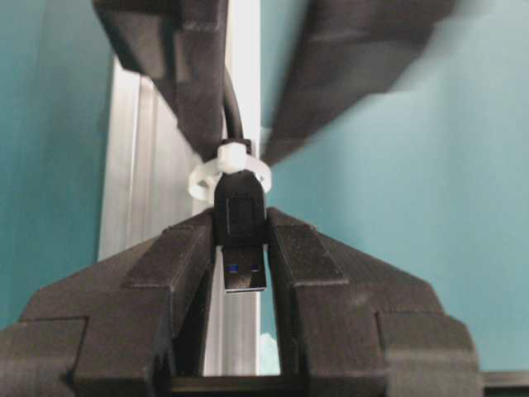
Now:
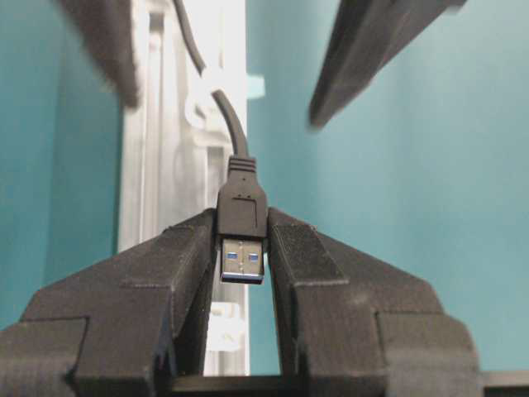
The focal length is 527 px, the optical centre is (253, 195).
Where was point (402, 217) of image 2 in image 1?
[460, 313]
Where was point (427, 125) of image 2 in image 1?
[488, 192]
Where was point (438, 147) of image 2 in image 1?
[502, 221]
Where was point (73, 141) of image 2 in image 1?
[42, 208]
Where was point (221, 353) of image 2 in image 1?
out of view
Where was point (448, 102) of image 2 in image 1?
[513, 162]
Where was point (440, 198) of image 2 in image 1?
[507, 287]
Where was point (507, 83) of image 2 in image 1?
out of view
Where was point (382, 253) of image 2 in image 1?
hidden
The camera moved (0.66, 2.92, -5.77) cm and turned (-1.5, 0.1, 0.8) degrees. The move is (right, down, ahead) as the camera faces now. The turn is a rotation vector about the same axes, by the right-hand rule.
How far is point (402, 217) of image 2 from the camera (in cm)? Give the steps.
Match in image 1: (460, 313)
Lens distortion: small
Corrected for the turn = (460, 313) rotated by (1.5, -0.1, -0.8) degrees = (459, 296)
Shift in y = 296 - 217 = 79 px
Pixels from centre = 296 - 195 = 101 px
Depth = (focal length * move down - pixels from centre * move ahead) / shift = (527 * 2.92 - 101 * (-5.77)) / 79 = (1538.84 - (-582.77)) / 79 = 2121.61 / 79 = 26.9 cm
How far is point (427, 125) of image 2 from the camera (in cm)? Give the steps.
Match in image 1: (488, 192)
Lens distortion: small
Corrected for the turn = (488, 192) rotated by (1.5, -0.1, -0.8) degrees = (487, 175)
Shift in x = 487 - 427 = 60 px
Pixels from centre = 487 - 253 = 234 px
Depth = (focal length * move right - pixels from centre * move ahead) / shift = (527 * 0.66 - 234 * (-5.77)) / 60 = (347.82 - (-1350.18)) / 60 = 1698 / 60 = 28.3 cm
